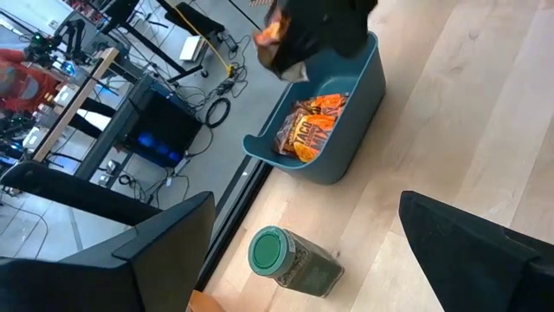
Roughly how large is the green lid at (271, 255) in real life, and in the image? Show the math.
Actual size ≈ 4.3 cm
Edge pixels: (271, 226), (271, 276)
Apparent size = 276 - 226 = 50 px
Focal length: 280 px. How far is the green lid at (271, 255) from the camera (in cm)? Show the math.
Distance = focal length * actual size / apparent size = 280 * 4.3 / 50 = 24.1 cm
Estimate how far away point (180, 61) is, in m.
3.178
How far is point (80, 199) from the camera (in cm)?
135.0
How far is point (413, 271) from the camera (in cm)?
27.2
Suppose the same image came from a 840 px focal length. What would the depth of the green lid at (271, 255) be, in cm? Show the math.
Distance = focal length * actual size / apparent size = 840 * 4.3 / 50 = 72.2 cm
